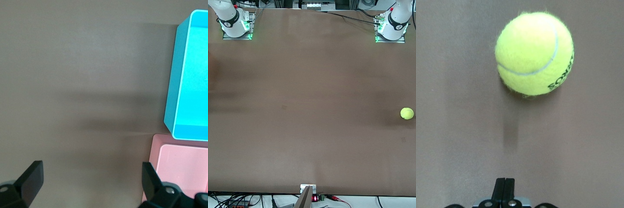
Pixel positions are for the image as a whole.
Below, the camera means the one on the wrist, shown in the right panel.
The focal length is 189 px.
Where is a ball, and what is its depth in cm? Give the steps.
Position in the image: (534, 53)
Endpoints: (528, 12), (540, 95)
Apparent size = sqrt((540 - 528)^2 + (95 - 12)^2) = 84 px
True size ≈ 6.6 cm
Depth = focal length * true size / apparent size = 189 * 6.6 / 84 = 14.8 cm
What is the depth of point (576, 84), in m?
0.204
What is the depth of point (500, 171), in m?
0.205
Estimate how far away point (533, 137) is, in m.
0.205
